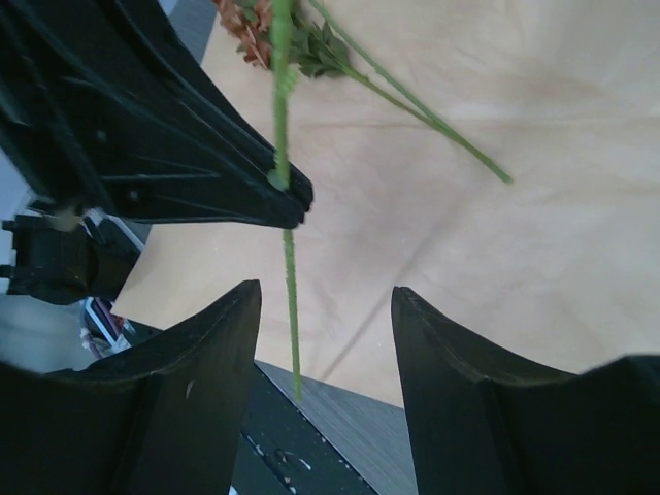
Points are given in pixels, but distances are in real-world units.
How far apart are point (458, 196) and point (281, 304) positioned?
0.20 m

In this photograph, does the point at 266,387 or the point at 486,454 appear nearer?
the point at 486,454

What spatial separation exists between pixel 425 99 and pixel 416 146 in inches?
1.97

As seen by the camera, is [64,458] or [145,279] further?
[145,279]

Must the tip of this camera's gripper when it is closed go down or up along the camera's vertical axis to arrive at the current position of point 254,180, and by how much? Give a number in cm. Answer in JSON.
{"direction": "up", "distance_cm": 4.3}

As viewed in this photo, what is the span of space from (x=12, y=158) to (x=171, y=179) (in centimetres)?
5.4

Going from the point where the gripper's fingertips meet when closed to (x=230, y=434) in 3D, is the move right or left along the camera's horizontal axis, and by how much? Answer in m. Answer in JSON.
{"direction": "left", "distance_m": 0.024}

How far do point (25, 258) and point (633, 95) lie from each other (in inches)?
21.85

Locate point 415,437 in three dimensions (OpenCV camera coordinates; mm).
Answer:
(22, 51, 106)

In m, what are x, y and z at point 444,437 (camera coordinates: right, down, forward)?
(0.022, 0.038, 0.079)

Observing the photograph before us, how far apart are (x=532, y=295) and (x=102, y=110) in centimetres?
31.4

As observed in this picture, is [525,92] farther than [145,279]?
No

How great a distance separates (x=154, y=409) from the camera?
0.201 ft

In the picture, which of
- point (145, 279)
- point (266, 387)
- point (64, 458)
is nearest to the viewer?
point (64, 458)

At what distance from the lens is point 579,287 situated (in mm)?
309

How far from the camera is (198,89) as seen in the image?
0.15m

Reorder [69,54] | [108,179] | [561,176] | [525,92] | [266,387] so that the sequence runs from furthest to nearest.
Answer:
[266,387], [525,92], [561,176], [108,179], [69,54]

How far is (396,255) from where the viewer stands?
1.238ft

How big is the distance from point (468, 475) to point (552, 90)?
36.5 cm

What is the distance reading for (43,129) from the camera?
0.14 m

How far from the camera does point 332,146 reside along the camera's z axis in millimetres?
431

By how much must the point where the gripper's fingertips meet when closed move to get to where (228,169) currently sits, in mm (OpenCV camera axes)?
(-36, -47, 4)

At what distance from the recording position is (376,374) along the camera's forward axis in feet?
1.19

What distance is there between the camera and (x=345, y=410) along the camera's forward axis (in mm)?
368

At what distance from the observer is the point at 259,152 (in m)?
0.16

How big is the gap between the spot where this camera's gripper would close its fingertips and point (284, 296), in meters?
0.27

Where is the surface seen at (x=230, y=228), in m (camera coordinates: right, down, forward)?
(-0.117, -0.022, 0.467)
